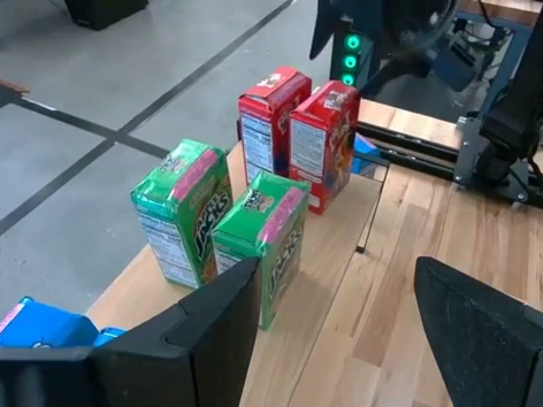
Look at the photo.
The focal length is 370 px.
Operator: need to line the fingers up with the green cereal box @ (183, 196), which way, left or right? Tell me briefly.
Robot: Left, judging by the image.
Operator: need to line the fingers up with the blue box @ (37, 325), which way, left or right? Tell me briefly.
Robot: Left, judging by the image.
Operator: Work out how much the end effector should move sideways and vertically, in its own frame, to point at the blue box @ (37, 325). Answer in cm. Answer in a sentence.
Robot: Move 15.3 centimeters left and 6.8 centimeters down.
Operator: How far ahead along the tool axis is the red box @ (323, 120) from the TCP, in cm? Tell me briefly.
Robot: The red box @ (323, 120): 24.2 centimeters.
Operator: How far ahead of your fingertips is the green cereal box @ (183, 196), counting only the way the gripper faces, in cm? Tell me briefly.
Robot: About 15.9 centimeters, forward only.
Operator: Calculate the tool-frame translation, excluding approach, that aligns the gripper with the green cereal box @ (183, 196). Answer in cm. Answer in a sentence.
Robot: Shift 10.1 centimeters left and 2.7 centimeters down.
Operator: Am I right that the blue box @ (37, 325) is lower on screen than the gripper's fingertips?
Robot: Yes.
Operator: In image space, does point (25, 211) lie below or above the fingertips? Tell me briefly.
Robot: Point (25, 211) appears above the fingertips in the camera image.
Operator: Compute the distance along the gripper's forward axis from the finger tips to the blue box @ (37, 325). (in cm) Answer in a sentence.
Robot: I'd say 6.4 centimeters.
